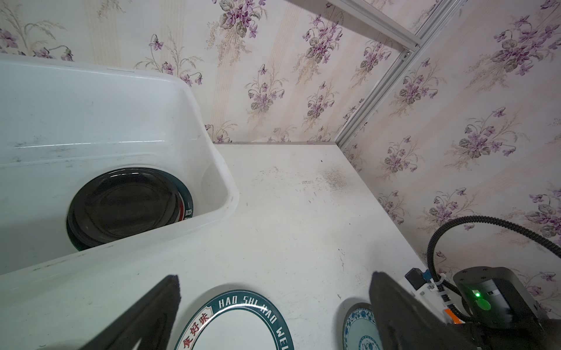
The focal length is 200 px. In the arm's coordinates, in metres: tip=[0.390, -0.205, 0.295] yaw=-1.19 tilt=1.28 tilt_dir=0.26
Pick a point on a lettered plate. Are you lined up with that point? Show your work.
Lettered plate: at (250, 326)
Spot straight below the gripper: (201, 349)
Error right in the picture ≈ 0.068 m
Error up in the picture ≈ 0.029 m
Picture right, in the arm's axes = (cos(yaw), sin(yaw)) = (cos(-1.19), sin(-1.19)) = (0.372, -0.928)
Picture up, in the arm's axes = (-sin(yaw), cos(yaw)) = (0.928, 0.372)
Move = error right × picture right + error up × picture up = 0.068 × (0.372, -0.928) + 0.029 × (0.928, 0.372) = (0.052, -0.052) m
New position = tip + move = (0.390, -0.205) + (0.052, -0.052) = (0.442, -0.257) m
Distance to move = √(0.052² + (-0.052)²) = 0.074 m
Lined up (within 0.02 m)? 0.074 ≥ 0.02, so no
